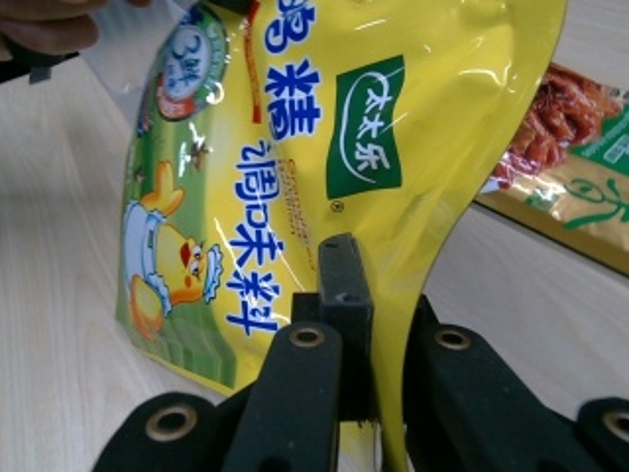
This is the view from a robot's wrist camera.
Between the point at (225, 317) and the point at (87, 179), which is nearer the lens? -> The point at (225, 317)
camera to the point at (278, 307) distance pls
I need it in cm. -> About 12.3 cm
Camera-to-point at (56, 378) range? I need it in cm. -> About 20.4 cm
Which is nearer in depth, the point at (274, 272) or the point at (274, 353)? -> The point at (274, 353)
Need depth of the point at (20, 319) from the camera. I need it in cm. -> About 23.4 cm
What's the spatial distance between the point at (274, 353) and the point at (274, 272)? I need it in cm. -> About 5.6 cm
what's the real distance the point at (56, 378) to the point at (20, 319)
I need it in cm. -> About 5.3 cm
